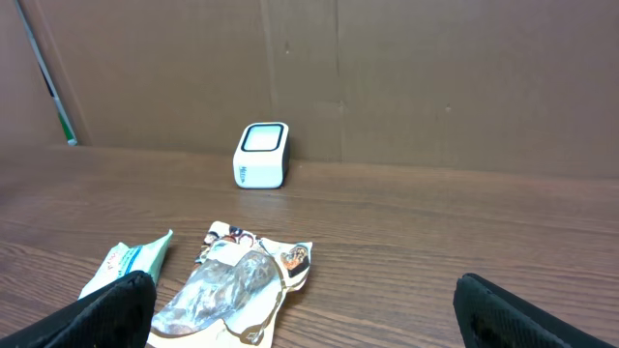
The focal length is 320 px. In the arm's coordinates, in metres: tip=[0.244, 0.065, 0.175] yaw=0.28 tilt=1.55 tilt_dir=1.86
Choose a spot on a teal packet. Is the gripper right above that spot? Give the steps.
Teal packet: at (140, 257)
Going straight down, the gripper lands: below the image
Offset right in the image ≈ -0.210 m
Offset up in the image ≈ 0.215 m
Image right, in the arm's axes = (cos(yaw), sin(yaw)) = (cos(0.28), sin(0.28)) = (0.961, 0.276)
Image up, in the arm's axes = (-sin(yaw), cos(yaw)) = (-0.276, 0.961)
Move = offset right × image right + offset up × image up = -0.210 × (0.961, 0.276) + 0.215 × (-0.276, 0.961) = (-0.261, 0.149) m
New position = tip + move = (0.244, 0.065) + (-0.261, 0.149) = (-0.017, 0.214) m
Distance to move = √((-0.261)² + 0.149²) = 0.301 m
Lined up (within 0.02 m)? 0.301 ≥ 0.02, so no
